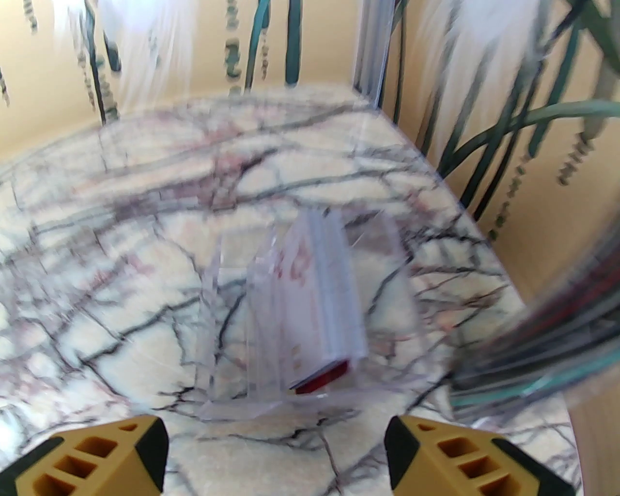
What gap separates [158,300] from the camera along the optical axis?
0.216m

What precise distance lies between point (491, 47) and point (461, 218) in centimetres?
19.1

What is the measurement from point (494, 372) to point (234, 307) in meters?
0.169

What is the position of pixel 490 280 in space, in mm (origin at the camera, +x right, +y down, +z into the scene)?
(176, 25, 227)

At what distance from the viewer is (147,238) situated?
250 mm

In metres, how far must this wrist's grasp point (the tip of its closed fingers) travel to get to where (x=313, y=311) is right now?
0.060

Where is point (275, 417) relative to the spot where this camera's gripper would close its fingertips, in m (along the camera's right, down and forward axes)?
(-0.005, 0.047, 0.080)

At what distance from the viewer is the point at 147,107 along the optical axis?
0.398 meters

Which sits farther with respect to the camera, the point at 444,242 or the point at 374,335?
the point at 444,242

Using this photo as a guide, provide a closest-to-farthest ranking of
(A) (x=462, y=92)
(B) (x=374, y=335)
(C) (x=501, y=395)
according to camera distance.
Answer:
1. (C) (x=501, y=395)
2. (B) (x=374, y=335)
3. (A) (x=462, y=92)

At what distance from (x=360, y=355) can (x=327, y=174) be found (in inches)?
8.18

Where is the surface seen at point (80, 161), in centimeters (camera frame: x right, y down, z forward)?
(-24.1, -10.8, 32.4)

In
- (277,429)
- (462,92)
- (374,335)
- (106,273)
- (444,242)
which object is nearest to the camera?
(277,429)

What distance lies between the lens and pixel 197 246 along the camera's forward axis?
0.246 meters

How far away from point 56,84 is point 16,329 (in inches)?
13.95

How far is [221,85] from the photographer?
0.429 meters

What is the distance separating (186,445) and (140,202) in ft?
0.691

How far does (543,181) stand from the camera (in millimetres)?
214

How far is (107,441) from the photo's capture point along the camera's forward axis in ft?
0.215

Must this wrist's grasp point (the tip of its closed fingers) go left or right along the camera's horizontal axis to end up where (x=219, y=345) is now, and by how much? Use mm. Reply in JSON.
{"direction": "left", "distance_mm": 41}

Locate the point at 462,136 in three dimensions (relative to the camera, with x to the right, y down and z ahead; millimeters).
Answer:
(212, -133, 315)

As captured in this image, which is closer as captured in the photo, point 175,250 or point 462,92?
point 175,250

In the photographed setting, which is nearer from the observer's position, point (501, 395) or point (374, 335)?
point (501, 395)

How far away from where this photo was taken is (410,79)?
1.251 feet

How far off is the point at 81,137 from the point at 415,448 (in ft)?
1.547

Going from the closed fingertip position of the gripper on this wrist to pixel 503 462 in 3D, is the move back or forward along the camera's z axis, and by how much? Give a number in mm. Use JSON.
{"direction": "back", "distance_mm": 43}

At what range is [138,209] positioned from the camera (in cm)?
27.0
